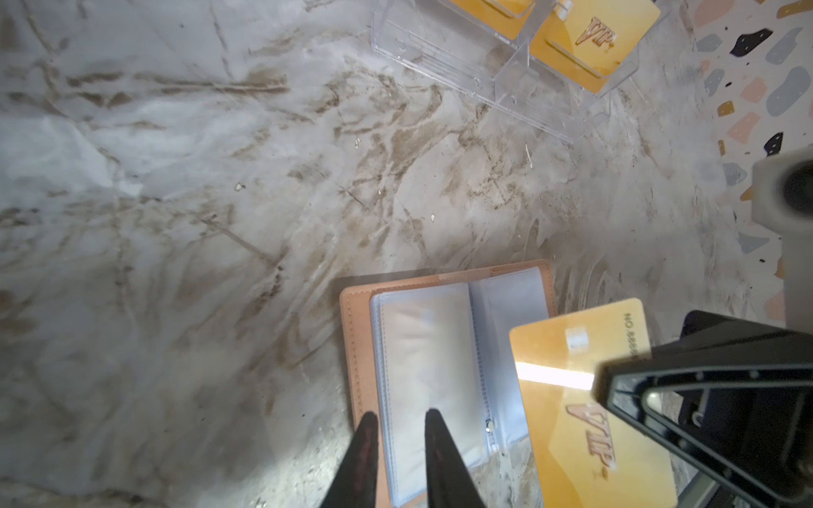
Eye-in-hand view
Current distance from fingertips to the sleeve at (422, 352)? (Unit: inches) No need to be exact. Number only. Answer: 2
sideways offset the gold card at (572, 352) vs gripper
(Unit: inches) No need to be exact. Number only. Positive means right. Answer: +3
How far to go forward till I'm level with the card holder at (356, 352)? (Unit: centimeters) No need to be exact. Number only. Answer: 4
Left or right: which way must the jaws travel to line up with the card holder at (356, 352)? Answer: left
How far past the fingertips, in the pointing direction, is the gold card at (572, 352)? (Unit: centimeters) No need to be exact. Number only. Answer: 3
